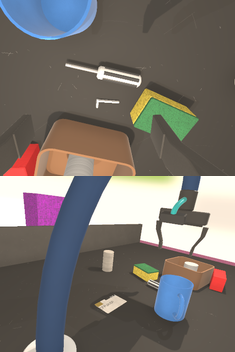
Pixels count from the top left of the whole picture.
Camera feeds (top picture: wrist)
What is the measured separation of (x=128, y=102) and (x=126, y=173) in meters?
0.128

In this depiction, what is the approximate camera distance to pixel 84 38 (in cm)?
22.4

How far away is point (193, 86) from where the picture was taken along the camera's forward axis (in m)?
0.278

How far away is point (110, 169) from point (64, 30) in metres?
0.310

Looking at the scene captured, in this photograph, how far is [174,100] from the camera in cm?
28.7

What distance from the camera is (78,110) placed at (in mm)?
277

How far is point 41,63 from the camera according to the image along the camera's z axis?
0.766 ft

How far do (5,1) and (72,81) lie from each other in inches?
5.92

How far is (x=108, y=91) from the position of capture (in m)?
0.267

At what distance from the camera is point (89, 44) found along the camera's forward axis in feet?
0.751

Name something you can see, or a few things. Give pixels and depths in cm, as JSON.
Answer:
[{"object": "hex key", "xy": [105, 100], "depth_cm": 26.8}, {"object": "sponge", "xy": [164, 107], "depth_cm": 24.2}, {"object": "bin", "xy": [88, 146], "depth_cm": 24.3}, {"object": "screwdriver", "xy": [113, 75], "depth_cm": 23.0}]

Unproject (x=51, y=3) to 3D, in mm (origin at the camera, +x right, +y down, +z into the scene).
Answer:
(-96, -125, 196)

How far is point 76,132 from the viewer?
261 millimetres

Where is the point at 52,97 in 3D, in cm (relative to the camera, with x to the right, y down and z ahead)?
(-12.2, 1.7, 26.1)
